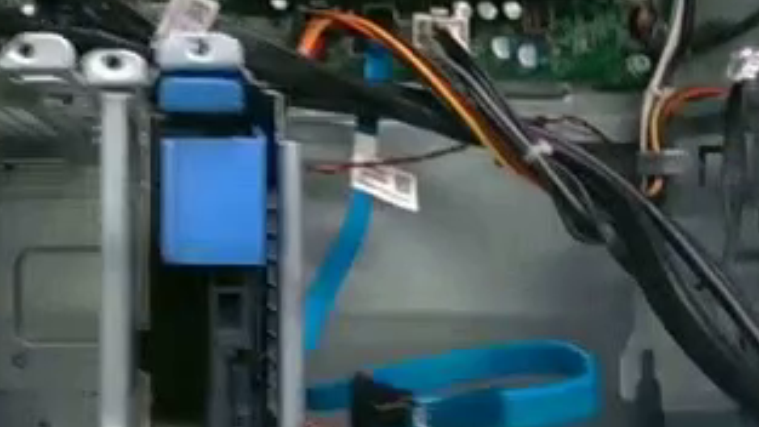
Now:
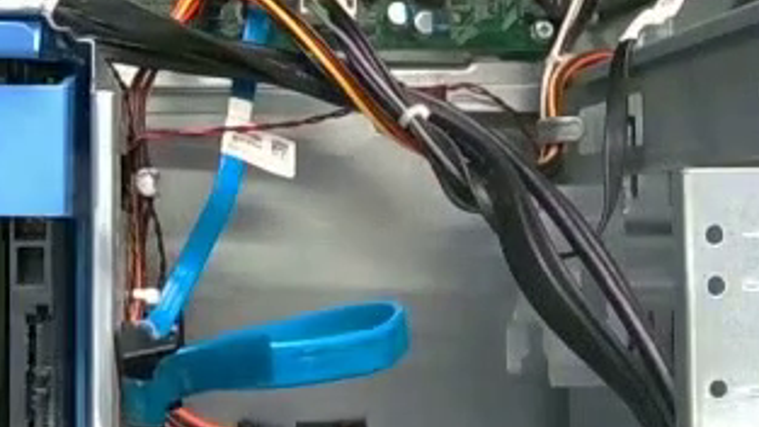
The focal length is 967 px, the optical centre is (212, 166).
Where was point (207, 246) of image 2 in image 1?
[337, 278]
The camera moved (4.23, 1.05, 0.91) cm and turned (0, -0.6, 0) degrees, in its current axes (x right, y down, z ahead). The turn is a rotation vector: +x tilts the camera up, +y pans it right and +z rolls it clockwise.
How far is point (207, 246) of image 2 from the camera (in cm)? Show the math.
Match in image 1: (337, 278)
Lens distortion: small
Corrected for the turn = (337, 278) rotated by (0, 0.6, 0) degrees = (347, 278)
Shift in x = 347 - 207 = 140 px
Pixels from centre = 347 - 212 = 135 px
Depth = (focal length * move right - pixels from centre * move ahead) / shift = (967 * 4.23 - 135 * 0.91) / 140 = (4090.41 - 122.85) / 140 = 3967.56 / 140 = 28.3 cm
